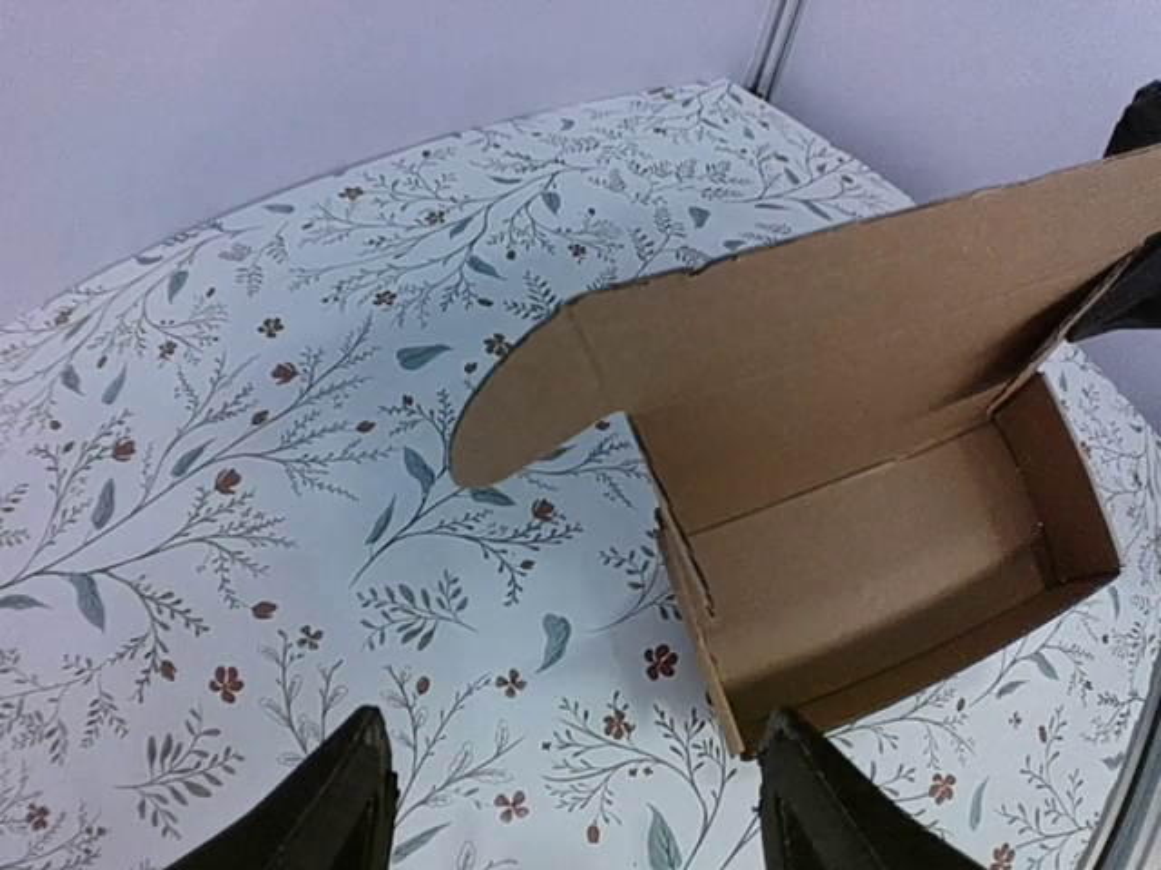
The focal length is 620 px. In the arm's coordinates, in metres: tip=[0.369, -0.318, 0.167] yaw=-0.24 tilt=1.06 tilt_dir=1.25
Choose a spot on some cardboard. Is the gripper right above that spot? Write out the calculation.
Cardboard: pixel (880, 506)
Going straight down, the gripper lands at: (517, 783)
Gap right in the image: about 0.156 m
Gap up in the image: about 0.110 m
Image right, in the arm's axes = (cos(yaw), sin(yaw)) = (cos(-0.24), sin(-0.24)) = (0.971, -0.238)
Image up, in the arm's axes = (-sin(yaw), cos(yaw)) = (0.238, 0.971)
Move = gap right * image right + gap up * image up = 0.156 * (0.971, -0.238) + 0.110 * (0.238, 0.971) = (0.178, 0.070) m
Goal = tip + move = (0.369, -0.318) + (0.178, 0.070) = (0.547, -0.248) m
Length of the move = sqrt(0.178^2 + 0.070^2) = 0.191 m
Lined up (within 0.02 m)? 0.191 >= 0.02, so no
